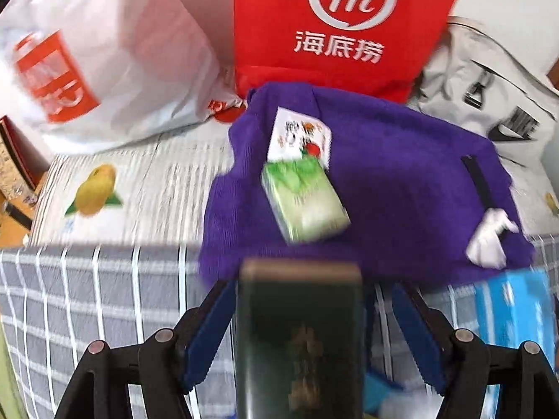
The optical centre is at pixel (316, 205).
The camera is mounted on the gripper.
### camera frame is x forward, y left, z up. where is the green tissue pack, in meters?
(0.209, 0.005, 0.007)

